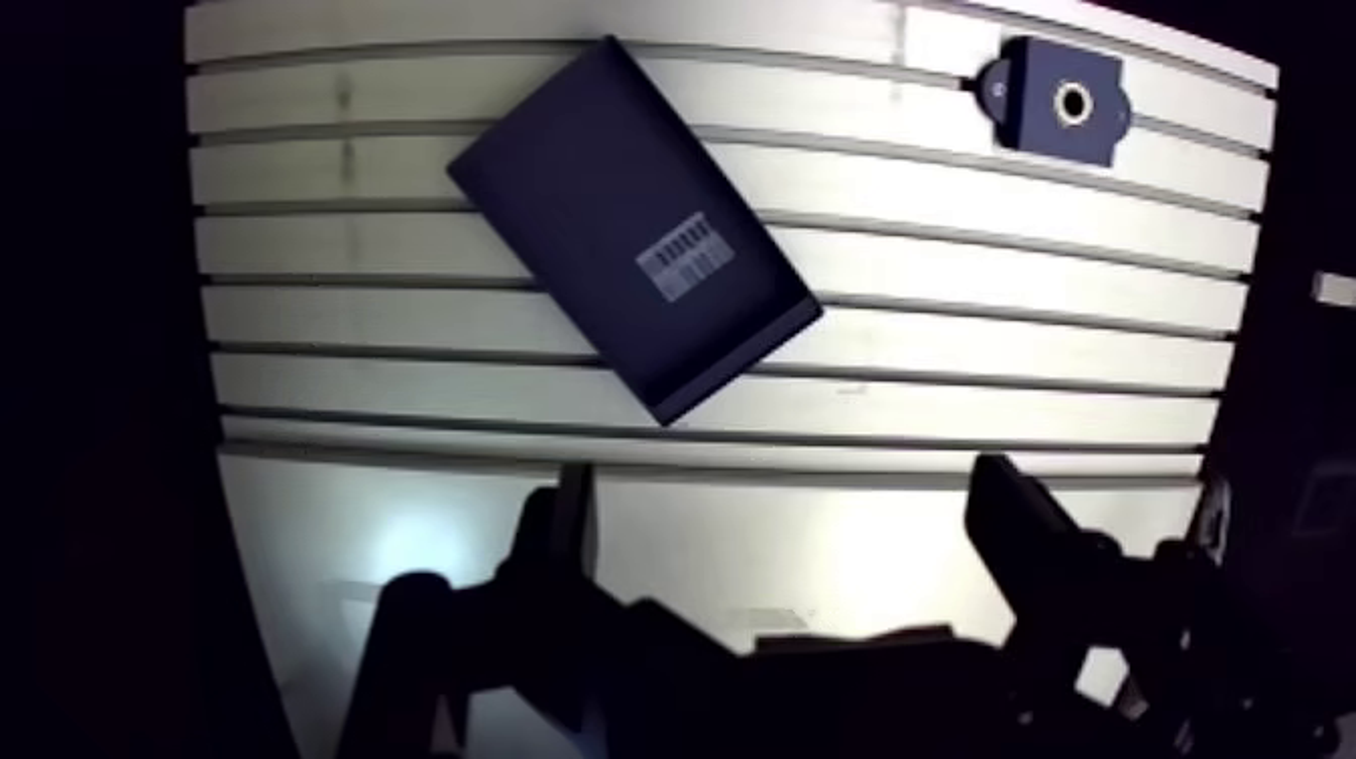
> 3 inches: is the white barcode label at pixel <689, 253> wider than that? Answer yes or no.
no
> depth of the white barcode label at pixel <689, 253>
47.2 centimeters
